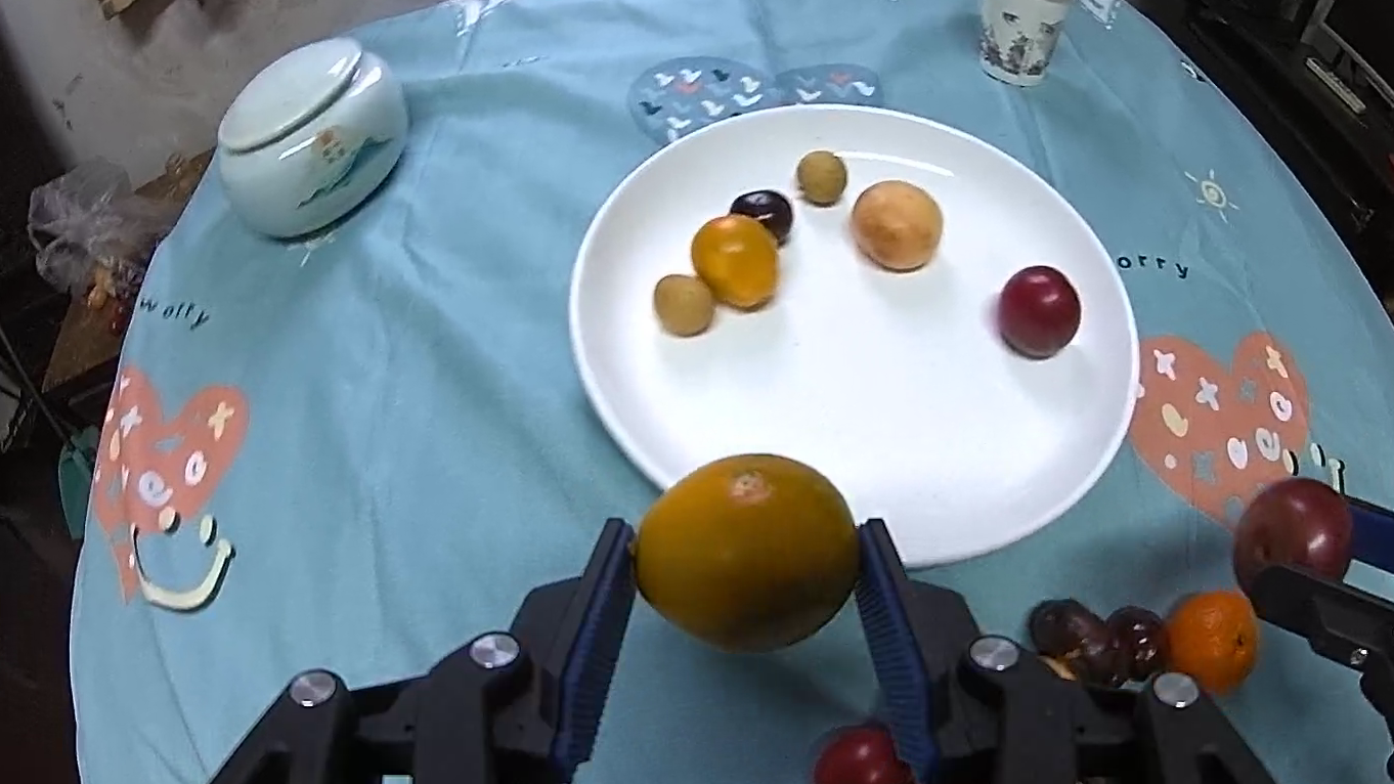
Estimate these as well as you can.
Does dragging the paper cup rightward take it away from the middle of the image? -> yes
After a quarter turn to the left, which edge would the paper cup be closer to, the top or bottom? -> top
